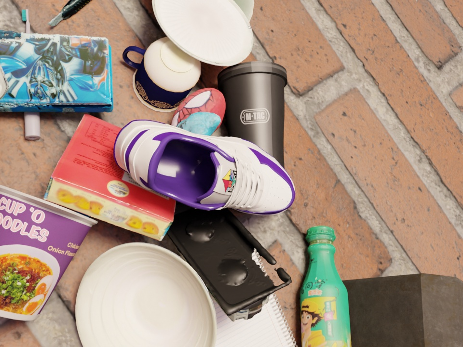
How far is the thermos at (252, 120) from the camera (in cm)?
65.6
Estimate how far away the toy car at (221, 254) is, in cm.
56.1
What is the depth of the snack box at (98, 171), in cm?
55.3
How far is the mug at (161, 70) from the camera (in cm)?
62.6
